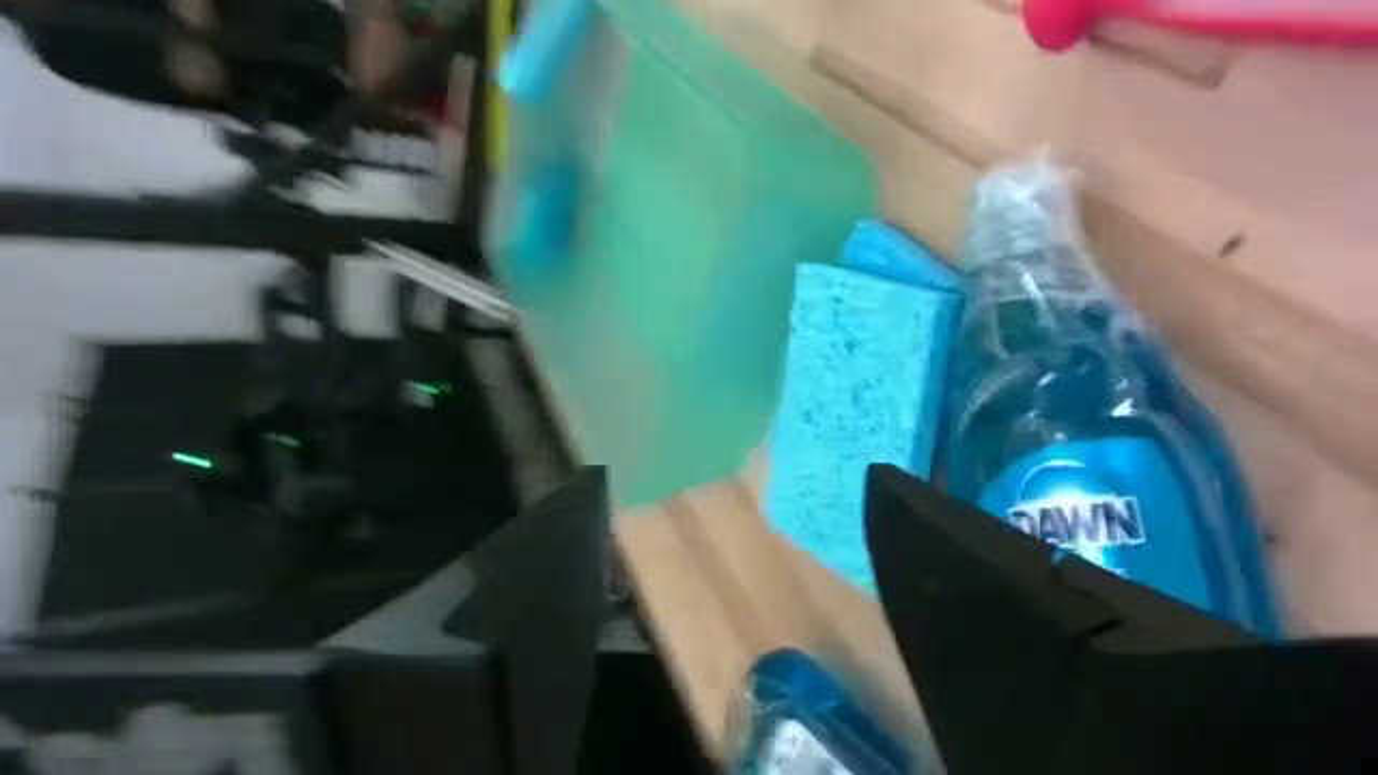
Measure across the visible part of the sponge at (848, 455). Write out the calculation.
Real size ≈ 9.9 cm
Opposite edges: (830, 566), (879, 277)
Apparent size = √((879 - 830)² + (566 - 277)²) = 293 px
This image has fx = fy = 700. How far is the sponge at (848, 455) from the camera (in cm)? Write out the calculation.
Distance = focal length · real size / apparent size = 700 · 9.9 / 293 = 23.7 cm
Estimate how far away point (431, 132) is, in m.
1.76
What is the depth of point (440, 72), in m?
1.76
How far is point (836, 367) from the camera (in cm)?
23.2
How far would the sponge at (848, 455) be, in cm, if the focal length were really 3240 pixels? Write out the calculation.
Distance = focal length · real size / apparent size = 3240 · 9.9 / 293 = 109.5 cm
